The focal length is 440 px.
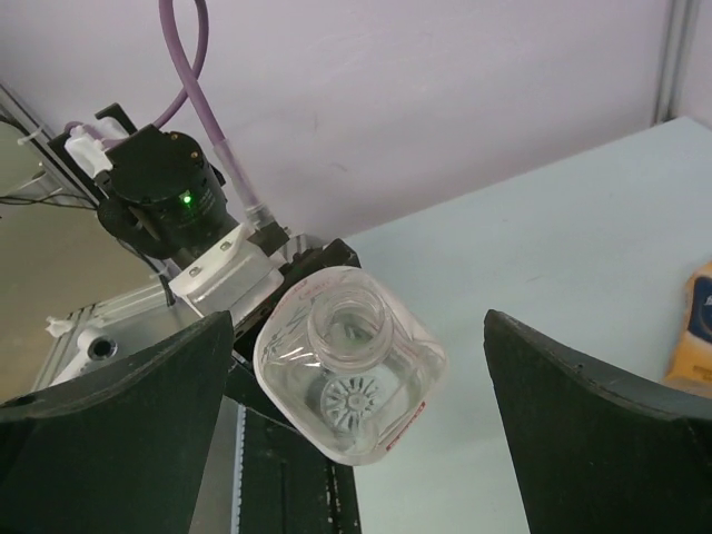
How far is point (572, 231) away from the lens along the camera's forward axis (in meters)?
0.680

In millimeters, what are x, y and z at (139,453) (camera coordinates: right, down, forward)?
(-45, 37, 87)

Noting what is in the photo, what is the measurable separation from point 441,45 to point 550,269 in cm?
39.6

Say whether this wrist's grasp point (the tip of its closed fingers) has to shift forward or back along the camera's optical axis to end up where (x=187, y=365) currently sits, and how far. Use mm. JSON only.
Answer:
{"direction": "back", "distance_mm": 39}

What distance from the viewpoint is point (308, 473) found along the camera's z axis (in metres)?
0.547

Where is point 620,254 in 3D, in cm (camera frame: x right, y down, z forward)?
(37.3, -2.2, 62.1)

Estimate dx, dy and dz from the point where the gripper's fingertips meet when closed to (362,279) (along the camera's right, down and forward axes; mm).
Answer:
(2, -12, 53)

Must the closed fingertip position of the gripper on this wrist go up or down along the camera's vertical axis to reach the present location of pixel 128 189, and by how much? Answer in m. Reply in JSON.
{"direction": "up", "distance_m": 0.064}

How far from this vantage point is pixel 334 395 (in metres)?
0.179

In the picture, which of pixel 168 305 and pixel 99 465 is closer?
pixel 99 465

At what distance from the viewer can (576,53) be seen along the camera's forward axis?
0.733m

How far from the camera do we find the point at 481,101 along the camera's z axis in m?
0.768

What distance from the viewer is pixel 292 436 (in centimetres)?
59.0

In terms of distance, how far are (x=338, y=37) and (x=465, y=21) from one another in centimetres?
20.1

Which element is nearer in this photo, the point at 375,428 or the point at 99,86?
the point at 375,428

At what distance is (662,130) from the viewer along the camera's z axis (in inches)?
30.26

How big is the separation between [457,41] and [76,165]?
579mm

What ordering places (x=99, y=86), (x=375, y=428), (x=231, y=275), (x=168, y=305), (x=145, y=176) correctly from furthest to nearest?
(x=168, y=305), (x=99, y=86), (x=145, y=176), (x=231, y=275), (x=375, y=428)

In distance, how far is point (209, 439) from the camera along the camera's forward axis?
123mm

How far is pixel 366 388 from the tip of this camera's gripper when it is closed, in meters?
0.044

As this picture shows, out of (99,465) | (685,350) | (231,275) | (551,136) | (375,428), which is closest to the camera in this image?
(99,465)

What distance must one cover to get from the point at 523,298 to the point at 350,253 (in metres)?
0.423

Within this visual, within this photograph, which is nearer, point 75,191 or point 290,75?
point 290,75

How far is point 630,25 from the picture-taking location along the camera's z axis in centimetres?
71.3

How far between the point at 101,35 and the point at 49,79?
114 mm

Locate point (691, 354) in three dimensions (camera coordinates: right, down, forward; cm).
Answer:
(33.8, 8.7, 43.9)

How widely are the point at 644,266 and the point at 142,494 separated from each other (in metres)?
0.669
